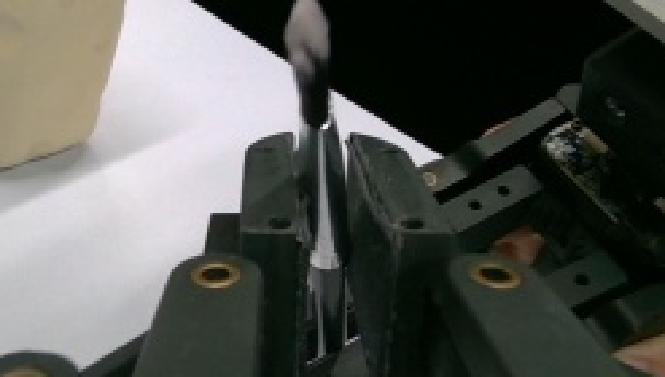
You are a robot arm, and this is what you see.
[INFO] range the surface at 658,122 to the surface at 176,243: 9 inches
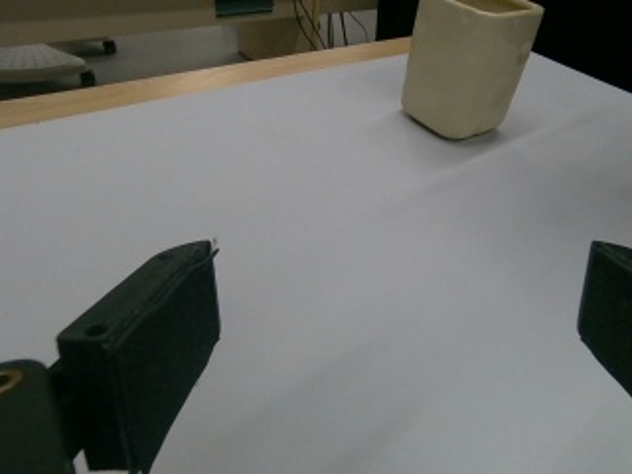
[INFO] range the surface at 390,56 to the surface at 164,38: 78 inches
